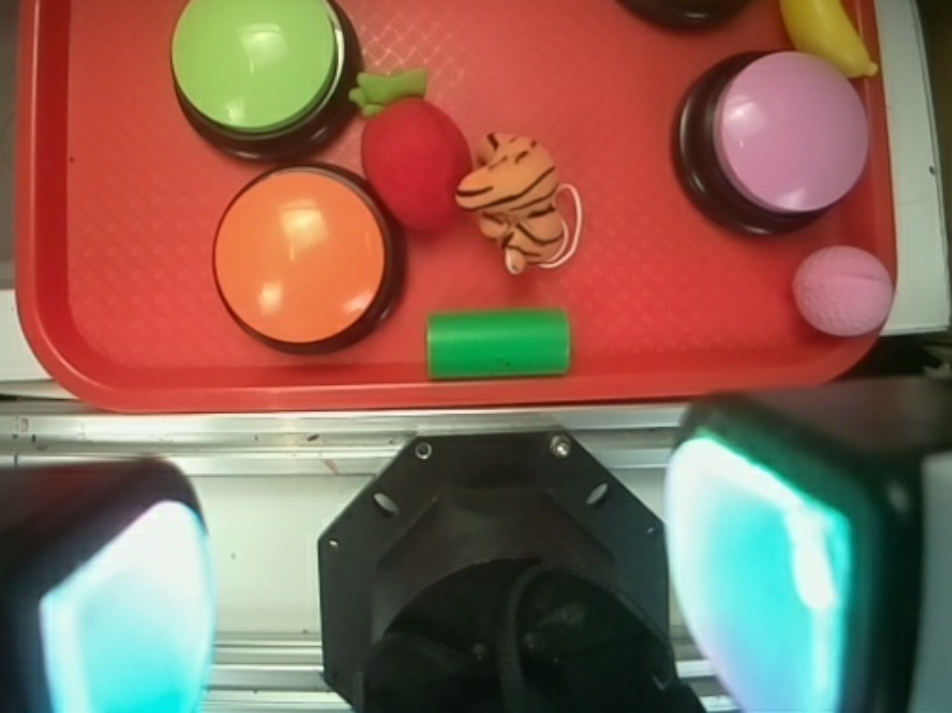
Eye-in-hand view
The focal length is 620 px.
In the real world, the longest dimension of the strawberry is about 72 millimetres.
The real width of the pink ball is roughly 44 millimetres.
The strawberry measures 46 millimetres across.
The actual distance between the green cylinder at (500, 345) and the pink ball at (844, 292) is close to 158 millimetres.
